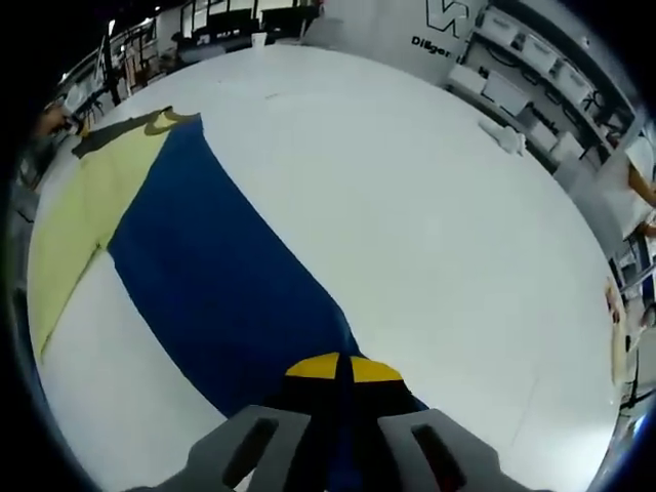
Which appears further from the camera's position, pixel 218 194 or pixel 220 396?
pixel 218 194

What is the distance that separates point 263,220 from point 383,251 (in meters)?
0.094

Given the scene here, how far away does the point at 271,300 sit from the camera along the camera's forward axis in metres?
0.126

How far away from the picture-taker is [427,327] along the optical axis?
0.463 ft

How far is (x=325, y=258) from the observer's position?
0.153 meters

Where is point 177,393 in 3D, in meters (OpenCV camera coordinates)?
(-0.105, 0.088, 0.089)

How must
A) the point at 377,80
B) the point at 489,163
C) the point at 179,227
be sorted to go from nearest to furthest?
1. the point at 179,227
2. the point at 489,163
3. the point at 377,80

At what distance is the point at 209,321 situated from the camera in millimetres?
111

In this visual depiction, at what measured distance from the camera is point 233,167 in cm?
18.1

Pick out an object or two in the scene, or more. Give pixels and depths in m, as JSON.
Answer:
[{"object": "blue-looking cloth", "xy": [215, 277], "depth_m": 0.124}]

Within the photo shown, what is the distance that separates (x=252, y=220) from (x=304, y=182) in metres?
0.061

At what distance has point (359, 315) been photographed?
0.138 metres

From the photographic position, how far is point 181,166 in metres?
0.161

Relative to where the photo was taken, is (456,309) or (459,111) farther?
(459,111)

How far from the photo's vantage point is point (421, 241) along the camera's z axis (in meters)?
0.176

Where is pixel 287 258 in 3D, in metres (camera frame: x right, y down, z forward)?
(-0.035, 0.002, 0.143)

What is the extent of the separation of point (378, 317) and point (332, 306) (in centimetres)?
3.2

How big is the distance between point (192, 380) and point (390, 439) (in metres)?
0.118
